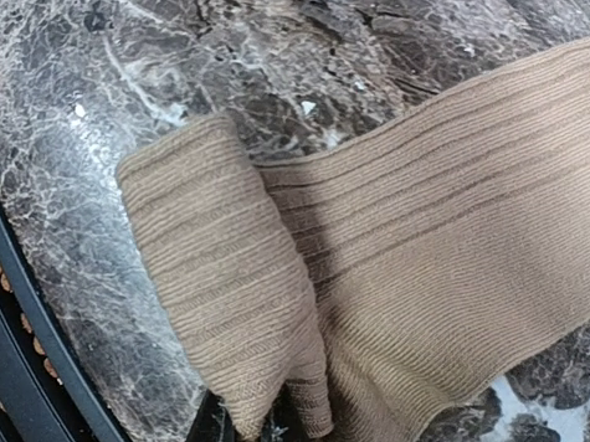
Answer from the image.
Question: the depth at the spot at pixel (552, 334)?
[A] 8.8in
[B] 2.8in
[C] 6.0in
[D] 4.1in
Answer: D

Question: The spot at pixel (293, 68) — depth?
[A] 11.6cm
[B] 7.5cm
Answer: A

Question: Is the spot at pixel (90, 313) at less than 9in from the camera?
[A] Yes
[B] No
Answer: A

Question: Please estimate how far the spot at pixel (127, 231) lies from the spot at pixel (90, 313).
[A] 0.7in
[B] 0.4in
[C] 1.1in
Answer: C

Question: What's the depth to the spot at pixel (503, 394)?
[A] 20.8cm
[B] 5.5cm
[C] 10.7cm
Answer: C

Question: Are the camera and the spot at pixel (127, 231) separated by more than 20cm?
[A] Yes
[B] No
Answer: B

